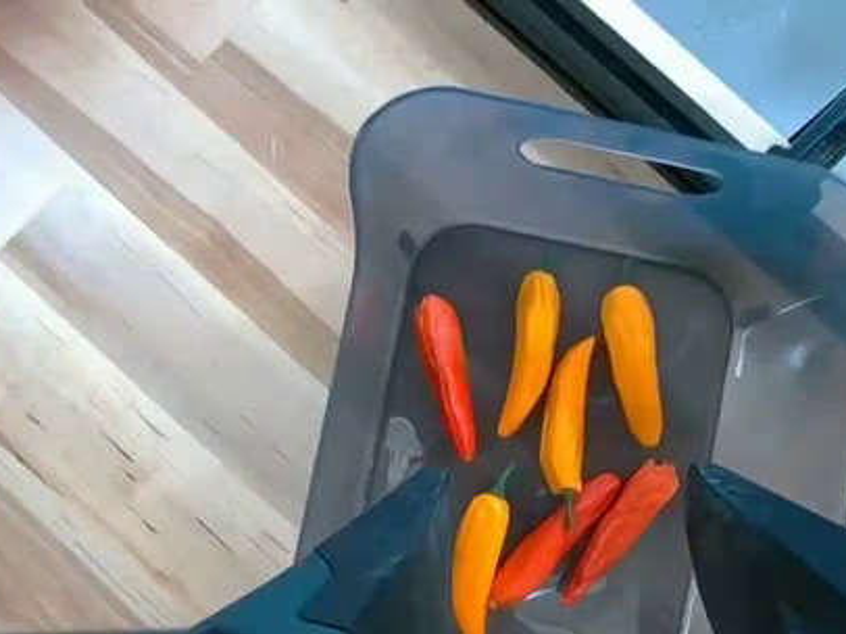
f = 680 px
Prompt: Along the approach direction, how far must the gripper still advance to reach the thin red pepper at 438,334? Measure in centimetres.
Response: 12.7

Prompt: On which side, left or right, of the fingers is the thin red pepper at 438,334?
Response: left

